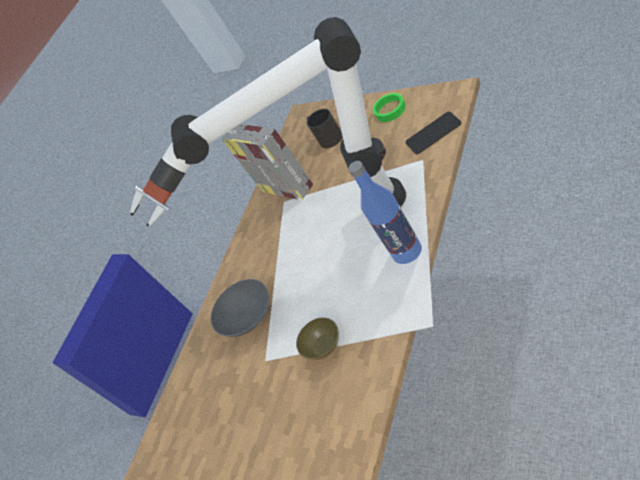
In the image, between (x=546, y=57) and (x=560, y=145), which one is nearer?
(x=560, y=145)

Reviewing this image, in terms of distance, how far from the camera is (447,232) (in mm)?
2781

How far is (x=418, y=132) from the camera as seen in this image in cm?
186.8

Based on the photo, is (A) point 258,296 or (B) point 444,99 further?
(B) point 444,99

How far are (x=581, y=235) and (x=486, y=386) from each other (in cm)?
66.0

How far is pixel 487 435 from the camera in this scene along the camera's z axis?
2202 millimetres

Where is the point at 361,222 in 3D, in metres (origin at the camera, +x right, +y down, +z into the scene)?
(0.105, -0.044, 1.767)

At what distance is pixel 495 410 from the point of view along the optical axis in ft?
7.35

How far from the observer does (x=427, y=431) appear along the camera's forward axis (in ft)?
7.55

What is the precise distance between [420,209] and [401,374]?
438mm

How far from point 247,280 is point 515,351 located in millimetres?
1050

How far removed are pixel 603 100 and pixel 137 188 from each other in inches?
80.41

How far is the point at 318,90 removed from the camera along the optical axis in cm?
380.2

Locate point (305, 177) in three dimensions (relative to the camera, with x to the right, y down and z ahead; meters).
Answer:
(-0.040, -0.172, 1.912)

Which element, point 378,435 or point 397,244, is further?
point 397,244

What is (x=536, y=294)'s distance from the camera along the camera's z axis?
7.971ft

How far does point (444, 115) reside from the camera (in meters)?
1.86
